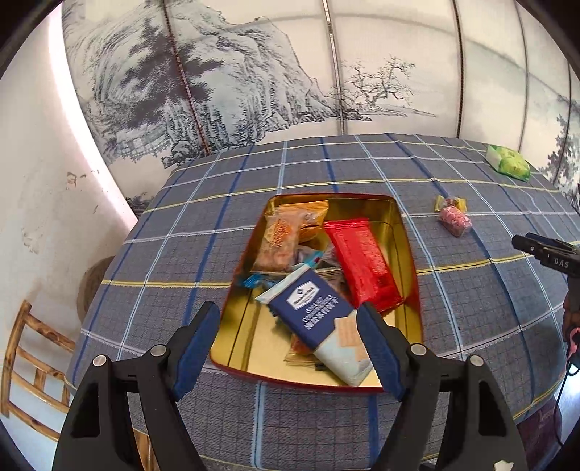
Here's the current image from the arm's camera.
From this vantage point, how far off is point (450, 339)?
175 millimetres
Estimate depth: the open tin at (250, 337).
221 millimetres
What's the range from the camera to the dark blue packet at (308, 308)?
190 millimetres
